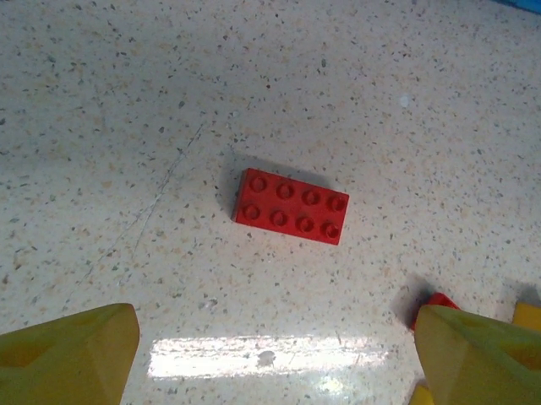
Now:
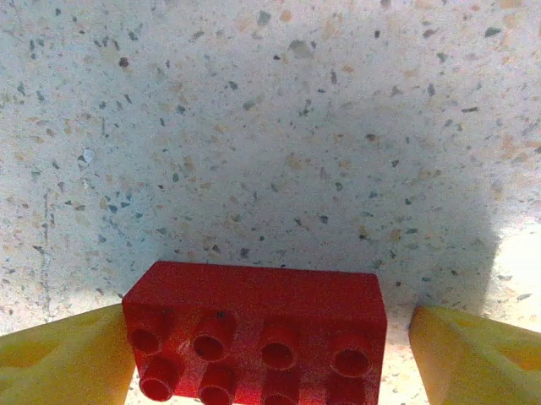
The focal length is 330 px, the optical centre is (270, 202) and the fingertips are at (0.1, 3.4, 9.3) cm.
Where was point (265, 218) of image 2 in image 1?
[302, 162]
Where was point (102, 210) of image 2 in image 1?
[229, 140]
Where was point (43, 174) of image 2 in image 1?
[207, 114]
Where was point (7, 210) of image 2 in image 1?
[173, 124]
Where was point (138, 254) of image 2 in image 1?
[237, 166]
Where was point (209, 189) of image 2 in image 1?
[283, 144]
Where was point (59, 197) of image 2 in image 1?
[209, 127]
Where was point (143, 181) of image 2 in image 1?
[256, 132]
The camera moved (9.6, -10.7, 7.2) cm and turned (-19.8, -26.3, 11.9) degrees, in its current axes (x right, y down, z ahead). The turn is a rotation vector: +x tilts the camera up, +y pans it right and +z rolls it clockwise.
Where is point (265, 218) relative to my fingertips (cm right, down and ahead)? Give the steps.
Match in image 1: (302, 162)
Lens distortion: small
With the camera's turn undone = (302, 162) rotated by (19.8, 26.3, -11.9) degrees = (464, -12)
Parallax in y = -12 − 218 = -230 px
Pixels from centre = -12 − 202 = -214 px
Depth = (focal length × move down − pixels from centre × move ahead) ÷ parallax = (330 × (-10.7) − (-214) × 7.2) ÷ (-230) = (-3531 − (-1540.8)) ÷ (-230) = -1990.2 ÷ (-230) = 8.7 cm
Right of the camera = (x − centre x) × depth ÷ focal length = (265 − 270) × 8.7 ÷ 330 = -0.1 cm
Down from the camera = (y − centre y) × depth ÷ focal length = (218 − 202) × 8.7 ÷ 330 = 0.4 cm
Offset = (right, down, depth) − fingertips = (-0.1, 0.4, 8.7) − (0.1, 3.4, 9.3) = (-0.2, -3.0, -0.6) cm
Between the fingers? no
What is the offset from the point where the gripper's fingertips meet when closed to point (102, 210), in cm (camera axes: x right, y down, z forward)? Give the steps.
Match in image 1: (229, 140)
Lens distortion: small
With the camera's turn undone = (229, 140) rotated by (19.8, 26.3, -11.9) degrees = (362, -4)
Parallax in x = 362 − 102 = 260 px
Pixels from centre = 362 − 270 = 92 px
Depth = (focal length × move right − pixels from centre × move ahead) ÷ parallax = (330 × 9.6 − 92 × 7.2) ÷ 260 = (3168 − 662.4) ÷ 260 = 2505.6 ÷ 260 = 9.6 cm
Right of the camera = (x − centre x) × depth ÷ focal length = (102 − 270) × 9.6 ÷ 330 = -4.9 cm
Down from the camera = (y − centre y) × depth ÷ focal length = (210 − 202) × 9.6 ÷ 330 = 0.2 cm
Offset = (right, down, depth) − fingertips = (-4.9, 0.2, 9.6) − (0.1, 3.4, 9.3) = (-5.0, -3.2, 0.3) cm
Between the fingers? no
